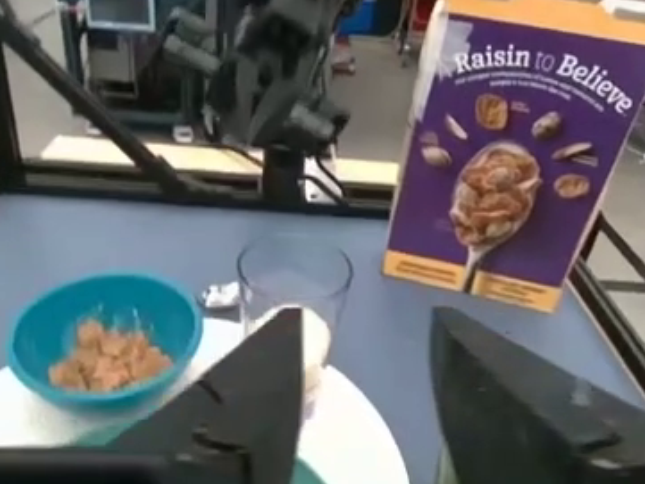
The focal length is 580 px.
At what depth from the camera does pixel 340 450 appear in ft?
1.534

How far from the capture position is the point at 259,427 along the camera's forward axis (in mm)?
64

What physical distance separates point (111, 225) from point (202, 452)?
0.691 meters

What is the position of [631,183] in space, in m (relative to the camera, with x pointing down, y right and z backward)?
(-0.302, 1.573, -2.964)

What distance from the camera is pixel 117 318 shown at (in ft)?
1.714

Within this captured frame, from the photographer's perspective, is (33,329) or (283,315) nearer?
(283,315)

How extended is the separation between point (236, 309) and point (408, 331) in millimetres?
178

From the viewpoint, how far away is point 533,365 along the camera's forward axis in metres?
0.079

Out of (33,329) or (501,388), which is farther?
(33,329)

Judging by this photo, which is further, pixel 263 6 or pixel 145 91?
pixel 145 91

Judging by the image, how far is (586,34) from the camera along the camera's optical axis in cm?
48.7

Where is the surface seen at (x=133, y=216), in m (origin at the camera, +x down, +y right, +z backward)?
(-0.032, -0.239, -0.720)

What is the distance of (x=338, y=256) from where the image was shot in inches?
17.38

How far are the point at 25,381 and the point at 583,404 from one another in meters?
0.424

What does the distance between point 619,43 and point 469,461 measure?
1.640 ft

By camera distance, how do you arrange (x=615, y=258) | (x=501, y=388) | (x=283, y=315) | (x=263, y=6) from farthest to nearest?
(x=615, y=258)
(x=263, y=6)
(x=283, y=315)
(x=501, y=388)

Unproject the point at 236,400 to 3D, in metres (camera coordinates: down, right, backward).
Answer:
(0.019, -0.010, -0.068)

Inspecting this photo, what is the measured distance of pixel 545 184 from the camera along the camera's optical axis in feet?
1.878

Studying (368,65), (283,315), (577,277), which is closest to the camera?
(283,315)

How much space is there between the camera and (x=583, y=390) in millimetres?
72

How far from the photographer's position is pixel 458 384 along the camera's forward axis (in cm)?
8.9

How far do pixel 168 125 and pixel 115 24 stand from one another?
618 millimetres
